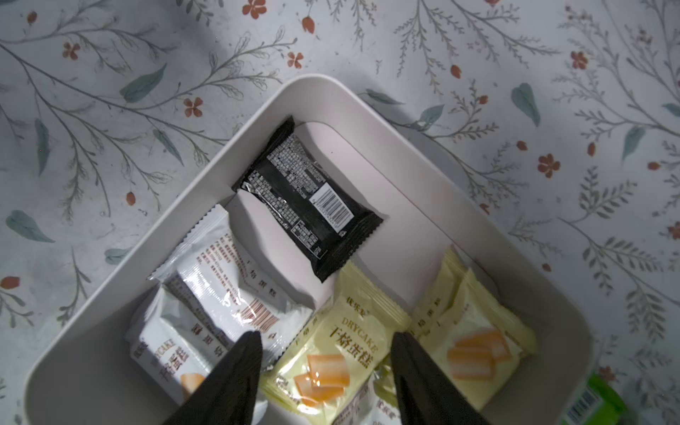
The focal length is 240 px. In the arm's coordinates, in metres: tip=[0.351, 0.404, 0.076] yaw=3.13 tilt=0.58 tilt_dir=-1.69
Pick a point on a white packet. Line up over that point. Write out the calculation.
White packet: pixel (239, 295)
Spot straight below the gripper: (325, 308)
Gap right in the image ≈ -0.048 m
Gap up in the image ≈ 0.009 m
Image right, in the arm's axes = (cos(yaw), sin(yaw)) = (cos(3.13), sin(3.13)) = (-1.000, 0.012)
Image up, in the arm's axes = (-sin(yaw), cos(yaw)) = (-0.012, -1.000)
Move = gap right × image right + gap up × image up = -0.048 × (-1.000, 0.012) + 0.009 × (-0.012, -1.000) = (0.048, -0.010) m
Goal = tip + move = (0.351, 0.404) + (0.048, -0.010) = (0.399, 0.394) m
Distance to move = √(0.048² + (-0.010)²) = 0.049 m
Lined up before moving (within 0.02 m)? 0.049 ≥ 0.02, so no
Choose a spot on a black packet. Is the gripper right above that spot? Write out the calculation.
Black packet: pixel (324, 220)
Spot straight below the gripper: (325, 308)
Gap right in the image ≈ -0.002 m
Gap up in the image ≈ 0.050 m
Image right, in the arm's axes = (cos(yaw), sin(yaw)) = (cos(3.13), sin(3.13)) = (-1.000, 0.012)
Image up, in the arm's axes = (-sin(yaw), cos(yaw)) = (-0.012, -1.000)
Move = gap right × image right + gap up × image up = -0.002 × (-1.000, 0.012) + 0.050 × (-0.012, -1.000) = (0.001, -0.050) m
Goal = tip + move = (0.351, 0.404) + (0.001, -0.050) = (0.352, 0.354) m
Distance to move = √(0.001² + (-0.050)²) = 0.050 m
Lined up (within 0.02 m)? 0.050 ≥ 0.02, so no
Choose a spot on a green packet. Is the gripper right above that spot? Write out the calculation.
Green packet: pixel (598, 408)
Spot straight below the gripper: (325, 308)
Gap right in the image ≈ 0.172 m
Gap up in the image ≈ -0.058 m
Image right, in the arm's axes = (cos(yaw), sin(yaw)) = (cos(3.13), sin(3.13)) = (-1.000, 0.012)
Image up, in the arm's axes = (-sin(yaw), cos(yaw)) = (-0.012, -1.000)
Move = gap right × image right + gap up × image up = 0.172 × (-1.000, 0.012) + (-0.058) × (-0.012, -1.000) = (-0.171, 0.060) m
Goal = tip + move = (0.351, 0.404) + (-0.171, 0.060) = (0.180, 0.464) m
Distance to move = √((-0.171)² + 0.060²) = 0.181 m
Lined up (within 0.02 m)? 0.181 ≥ 0.02, so no
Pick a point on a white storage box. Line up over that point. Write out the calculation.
White storage box: pixel (86, 385)
Spot straight below the gripper: (325, 308)
Gap right in the image ≈ -0.113 m
Gap up in the image ≈ -0.025 m
Image right, in the arm's axes = (cos(yaw), sin(yaw)) = (cos(3.13), sin(3.13)) = (-1.000, 0.012)
Image up, in the arm's axes = (-sin(yaw), cos(yaw)) = (-0.012, -1.000)
Move = gap right × image right + gap up × image up = -0.113 × (-1.000, 0.012) + (-0.025) × (-0.012, -1.000) = (0.113, 0.024) m
Goal = tip + move = (0.351, 0.404) + (0.113, 0.024) = (0.464, 0.428) m
Distance to move = √(0.113² + 0.024²) = 0.116 m
Lined up before moving (within 0.02 m)? 0.116 ≥ 0.02, so no
